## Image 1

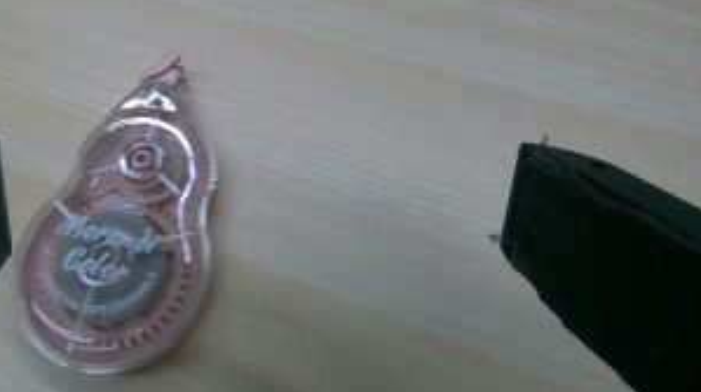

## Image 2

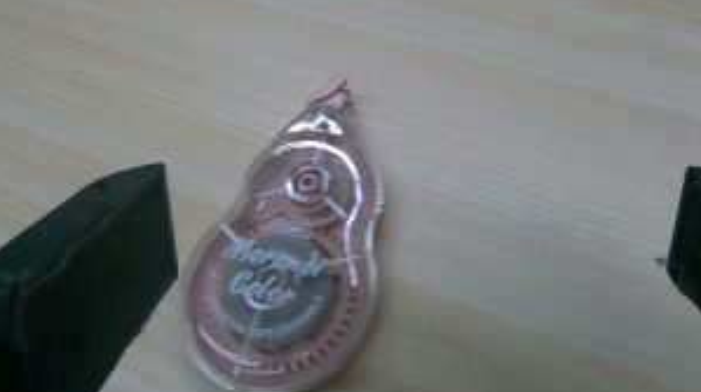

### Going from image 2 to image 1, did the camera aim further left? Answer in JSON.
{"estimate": "no"}

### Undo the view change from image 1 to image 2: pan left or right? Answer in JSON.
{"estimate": "right"}

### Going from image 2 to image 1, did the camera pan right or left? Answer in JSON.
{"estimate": "right"}

